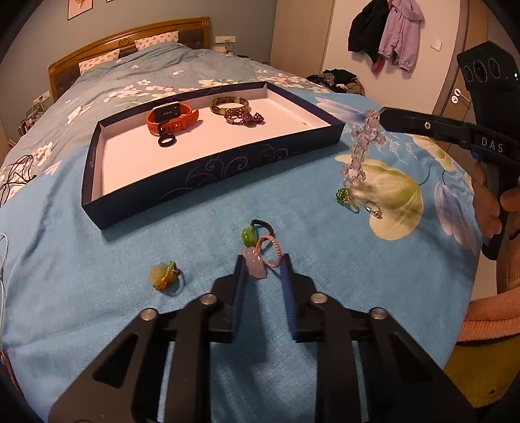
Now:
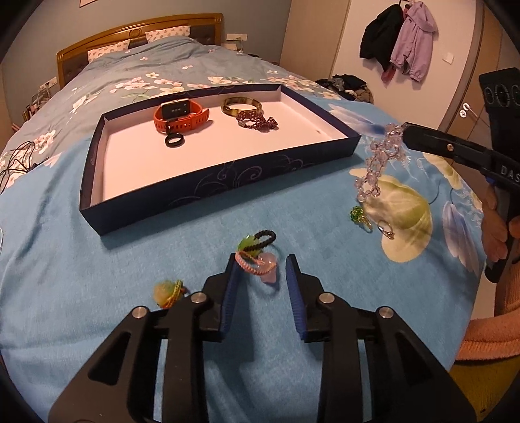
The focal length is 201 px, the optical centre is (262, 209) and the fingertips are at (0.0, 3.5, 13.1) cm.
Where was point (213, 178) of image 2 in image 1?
[201, 170]
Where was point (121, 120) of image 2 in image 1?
[116, 126]
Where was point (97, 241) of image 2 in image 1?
[98, 235]
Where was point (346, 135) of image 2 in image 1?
[330, 123]
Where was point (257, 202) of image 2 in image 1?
[245, 189]
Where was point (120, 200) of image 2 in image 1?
[118, 194]
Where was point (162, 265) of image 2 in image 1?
[157, 250]
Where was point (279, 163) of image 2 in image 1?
[264, 153]
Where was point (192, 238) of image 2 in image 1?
[185, 226]
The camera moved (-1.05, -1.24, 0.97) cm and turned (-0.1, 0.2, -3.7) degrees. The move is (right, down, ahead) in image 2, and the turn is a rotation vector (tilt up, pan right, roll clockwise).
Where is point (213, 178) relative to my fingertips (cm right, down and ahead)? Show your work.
In image 1: (201, 170)
Lens distortion: too large to triangulate
Depth by eye ≈ 14.9 cm
Right of the camera ≈ -3.8 cm
Down from the camera ≈ -2.4 cm
Offset = (right, down, depth) - fingertips = (-3.8, -2.4, 14.9) - (0.0, 3.5, 13.1) = (-3.8, -5.9, 1.8) cm
Between the fingers? no
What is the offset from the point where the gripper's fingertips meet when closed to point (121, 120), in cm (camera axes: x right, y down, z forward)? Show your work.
In image 1: (116, 126)
Lens distortion: too large to triangulate
Depth by eye ≈ 20.7 cm
Right of the camera ≈ -19.7 cm
Down from the camera ≈ -12.4 cm
Offset = (right, down, depth) - fingertips = (-19.7, -12.4, 20.7) - (0.0, 3.5, 13.1) = (-19.7, -15.9, 7.6) cm
Between the fingers? no
